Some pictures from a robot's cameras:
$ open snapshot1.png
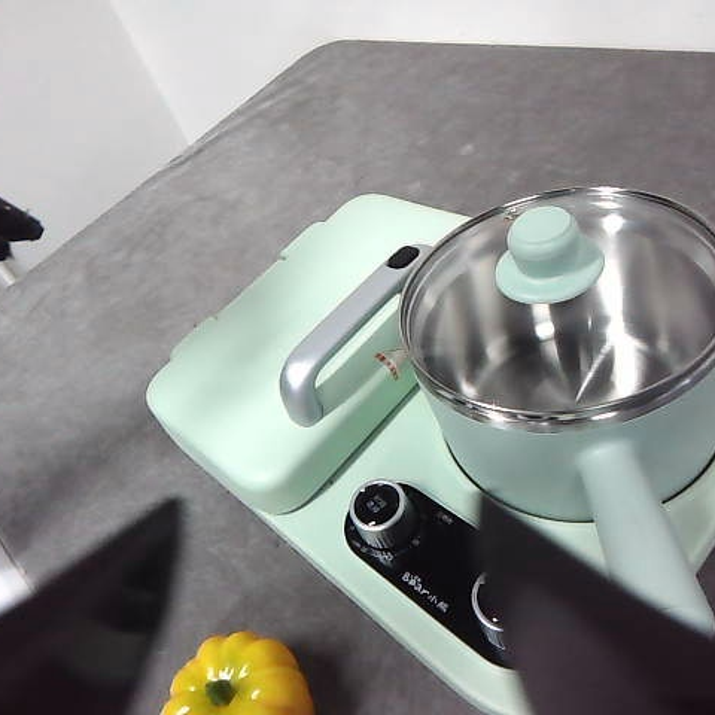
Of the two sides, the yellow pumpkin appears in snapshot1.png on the left.
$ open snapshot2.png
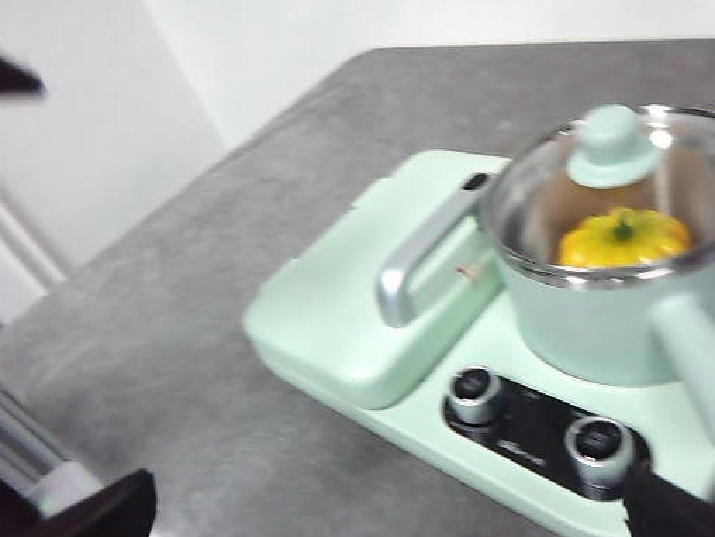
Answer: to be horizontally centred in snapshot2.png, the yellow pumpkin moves left.
